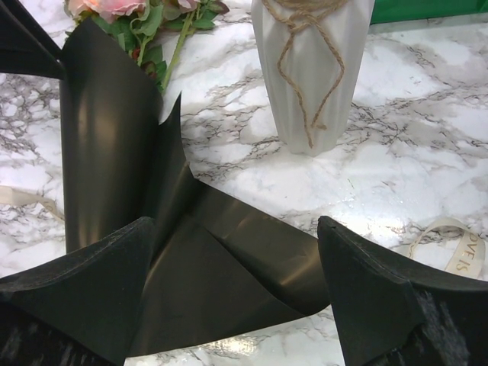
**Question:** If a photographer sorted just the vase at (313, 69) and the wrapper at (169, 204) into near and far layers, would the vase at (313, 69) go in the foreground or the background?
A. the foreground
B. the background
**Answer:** A

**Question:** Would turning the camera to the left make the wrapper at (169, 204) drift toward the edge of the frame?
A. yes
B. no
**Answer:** B

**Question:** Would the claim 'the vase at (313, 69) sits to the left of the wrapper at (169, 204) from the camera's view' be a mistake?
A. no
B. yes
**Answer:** B

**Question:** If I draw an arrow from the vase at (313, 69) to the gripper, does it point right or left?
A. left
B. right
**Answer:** A

